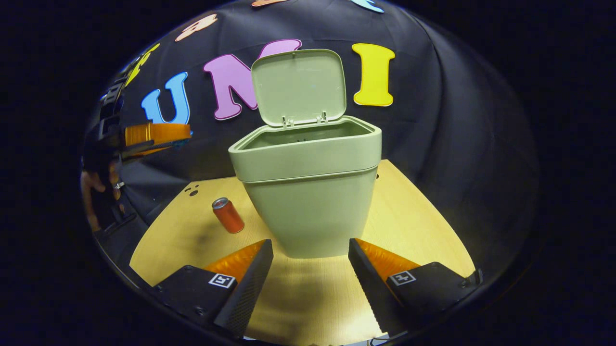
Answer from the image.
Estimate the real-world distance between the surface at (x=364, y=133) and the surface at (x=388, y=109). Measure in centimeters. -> 40 centimeters
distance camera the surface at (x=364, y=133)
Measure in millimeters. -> 210 millimeters
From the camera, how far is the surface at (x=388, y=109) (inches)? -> 18 inches
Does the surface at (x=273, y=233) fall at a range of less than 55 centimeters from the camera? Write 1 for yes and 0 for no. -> 1
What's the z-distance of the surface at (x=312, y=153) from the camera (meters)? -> 0.15 meters
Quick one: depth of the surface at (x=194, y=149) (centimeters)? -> 55 centimeters
